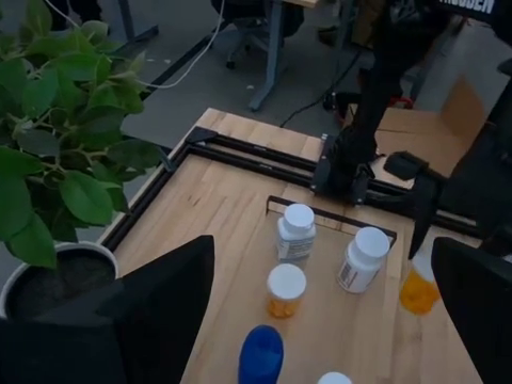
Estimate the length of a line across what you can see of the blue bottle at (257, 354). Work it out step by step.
Physical size ~ 4.0 cm
Endpoints: (240, 354), (283, 354)
Size in the image = 283 - 240 = 43 px
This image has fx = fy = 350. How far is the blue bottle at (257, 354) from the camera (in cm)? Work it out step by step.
Depth = focal length * physical size / size in the image = 350 * 4.0 / 43 = 32.6 cm
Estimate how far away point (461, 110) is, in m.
2.08
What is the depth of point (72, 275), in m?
0.47
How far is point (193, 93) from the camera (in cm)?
260.6
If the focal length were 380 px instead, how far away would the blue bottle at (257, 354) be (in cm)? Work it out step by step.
Depth = focal length * physical size / size in the image = 380 * 4.0 / 43 = 35.3 cm
